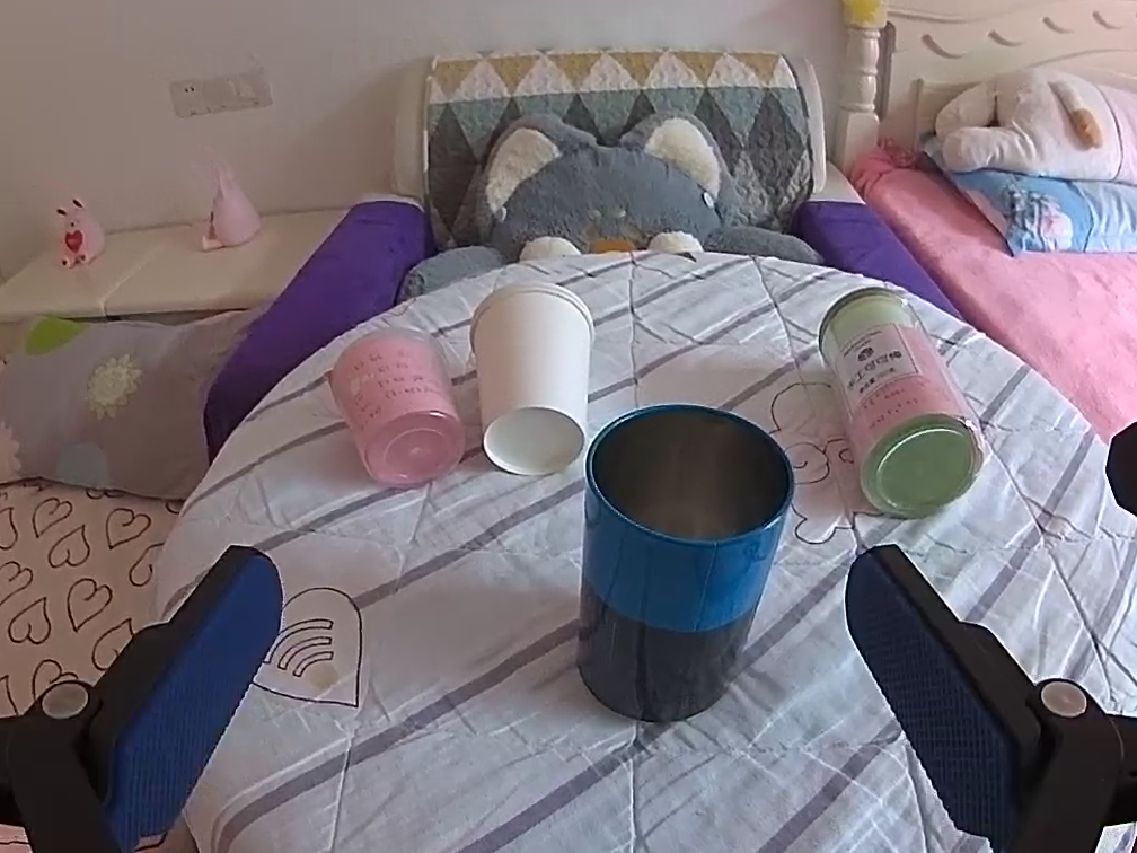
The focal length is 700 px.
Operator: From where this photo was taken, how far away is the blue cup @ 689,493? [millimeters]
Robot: About 238 millimeters
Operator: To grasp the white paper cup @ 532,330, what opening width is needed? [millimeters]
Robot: About 58 millimeters
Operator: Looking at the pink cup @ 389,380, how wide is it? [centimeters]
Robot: About 5.6 centimeters
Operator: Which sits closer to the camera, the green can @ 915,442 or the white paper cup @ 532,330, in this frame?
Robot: The green can
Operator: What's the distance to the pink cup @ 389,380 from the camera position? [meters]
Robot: About 0.349 meters
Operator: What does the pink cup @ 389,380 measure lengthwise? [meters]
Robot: About 0.084 meters
